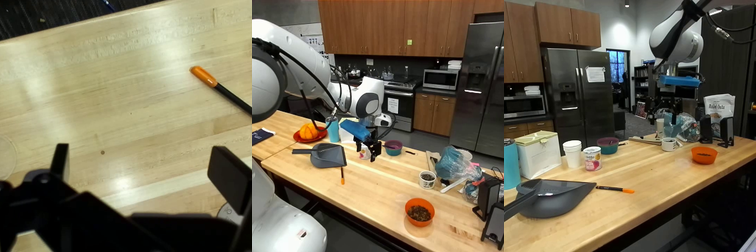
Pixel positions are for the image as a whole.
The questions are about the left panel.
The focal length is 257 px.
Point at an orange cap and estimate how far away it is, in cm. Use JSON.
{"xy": [204, 76], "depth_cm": 36.7}
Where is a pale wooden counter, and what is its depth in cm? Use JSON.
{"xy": [110, 98], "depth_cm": 36.8}
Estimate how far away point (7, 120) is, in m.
0.357
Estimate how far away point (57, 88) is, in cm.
35.5
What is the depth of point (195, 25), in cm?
35.8
